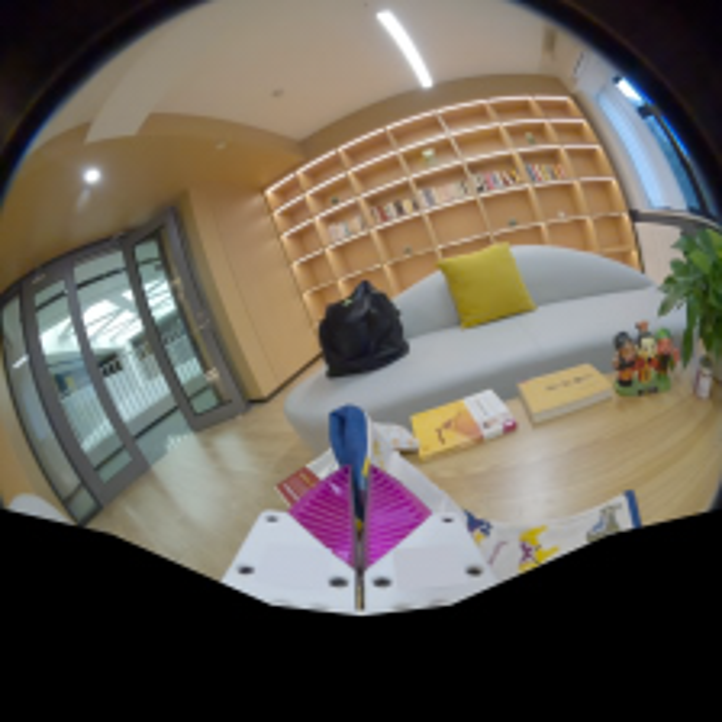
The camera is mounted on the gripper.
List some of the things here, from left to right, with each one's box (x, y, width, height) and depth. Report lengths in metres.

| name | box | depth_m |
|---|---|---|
| wooden bookshelf | [264, 97, 374, 229] | 2.659 |
| red book | [277, 467, 42, 39] | 0.496 |
| grey sofa | [284, 245, 399, 206] | 1.112 |
| black bag | [319, 280, 90, 97] | 1.123 |
| yellow pillow | [438, 242, 97, 87] | 1.246 |
| tan book | [519, 364, 93, 58] | 0.472 |

